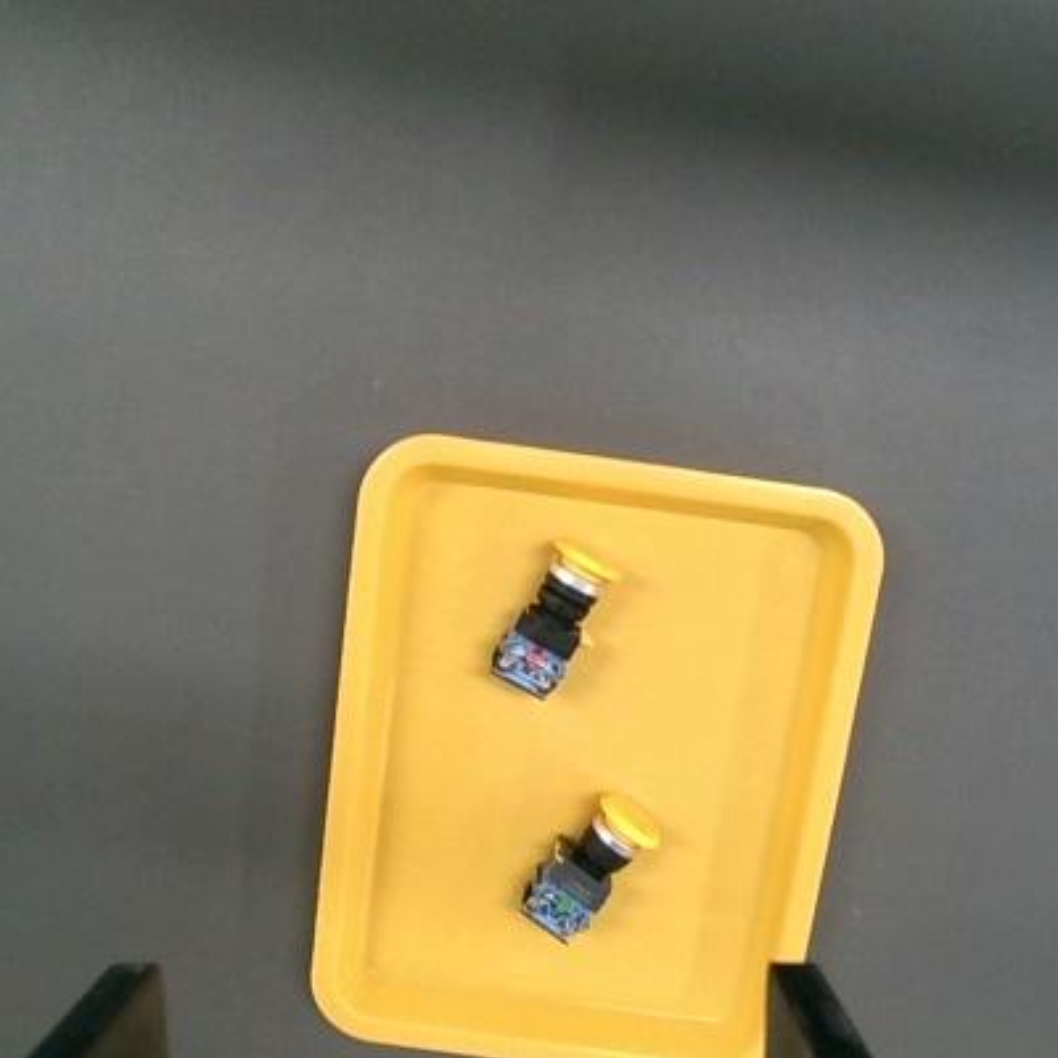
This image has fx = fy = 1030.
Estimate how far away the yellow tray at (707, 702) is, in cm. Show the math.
Actual size: about 26.6 cm
Opposite edges: (336, 729), (837, 796)
Size in pixels = sqrt((837 - 336)^2 + (796 - 729)^2) = 505 px
Depth = focal length * actual size / size in pixels = 1030 * 26.6 / 505 = 54.3 cm
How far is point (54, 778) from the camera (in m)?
0.579
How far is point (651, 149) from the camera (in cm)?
50.7
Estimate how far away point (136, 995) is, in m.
0.140
